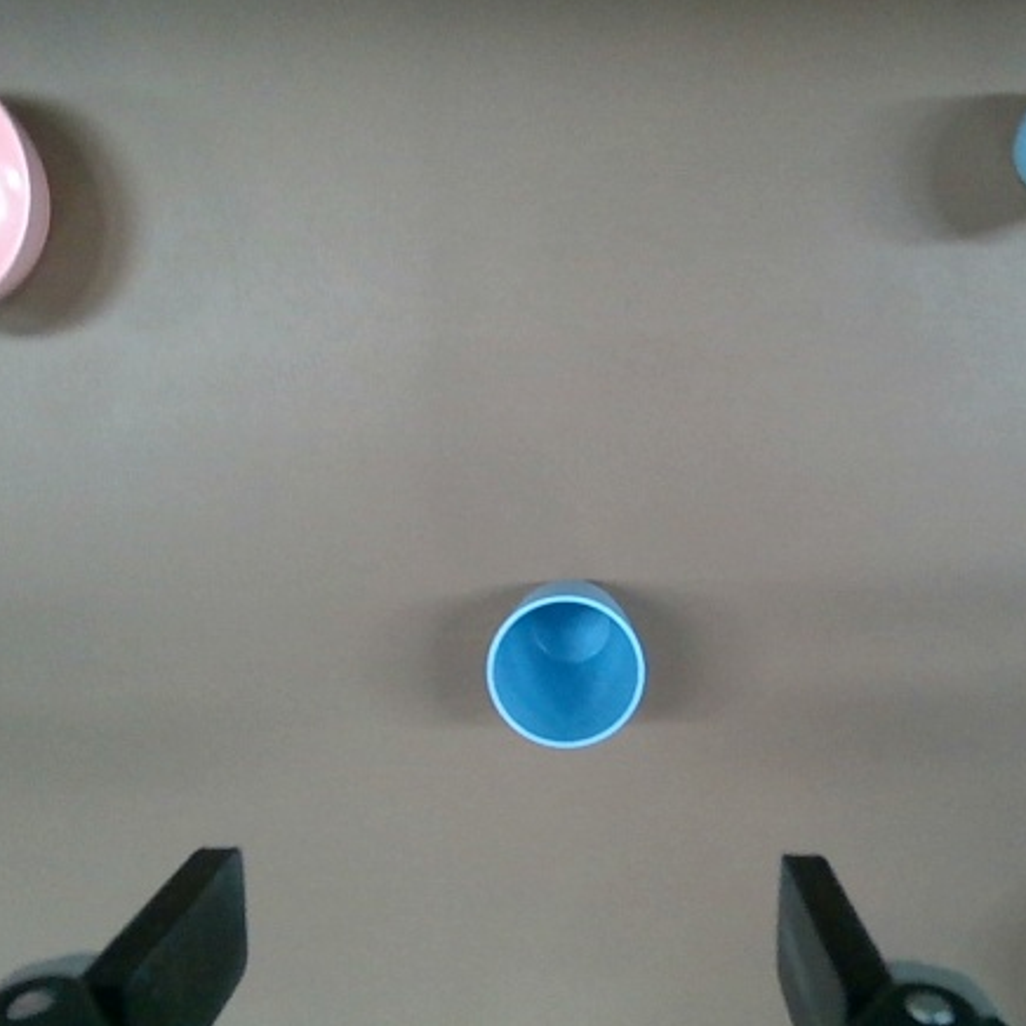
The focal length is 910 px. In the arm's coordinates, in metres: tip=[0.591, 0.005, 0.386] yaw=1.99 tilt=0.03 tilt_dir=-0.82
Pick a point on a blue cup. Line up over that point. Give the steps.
Blue cup: pixel (565, 669)
Where the gripper would land: (573, 563)
Gap right in the image ≈ -0.004 m
Gap up in the image ≈ -0.062 m
Image right, in the arm's axes = (cos(yaw), sin(yaw)) = (cos(1.99), sin(1.99)) = (-0.407, 0.913)
Image up, in the arm's axes = (-sin(yaw), cos(yaw)) = (-0.913, -0.407)
Move = gap right × image right + gap up × image up = -0.004 × (-0.407, 0.913) + (-0.062) × (-0.913, -0.407) = (0.058, 0.022) m
Target = tip + move = (0.591, 0.005) + (0.058, 0.022) = (0.649, 0.027) m
Length of the move = √(0.058² + 0.022²) = 0.062 m
Lined up already (within 0.02 m)? 0.062 ≥ 0.02, so no
